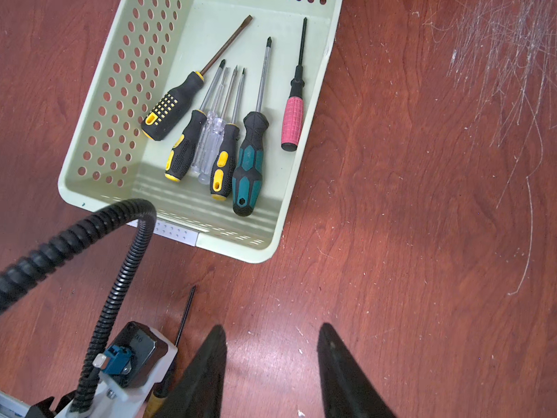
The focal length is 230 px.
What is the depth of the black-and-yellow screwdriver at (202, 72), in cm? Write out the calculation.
True span ≈ 19.1 cm
Opposite edges: (147, 136), (252, 17)
Span in pixels = √((252 - 147)² + (136 - 17)²) = 159 px
Distance = focal length · true span / span in pixels = 230 · 19.1 / 159 = 27.6 cm
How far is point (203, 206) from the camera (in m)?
0.281
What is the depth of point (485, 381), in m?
0.227
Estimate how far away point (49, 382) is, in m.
0.277
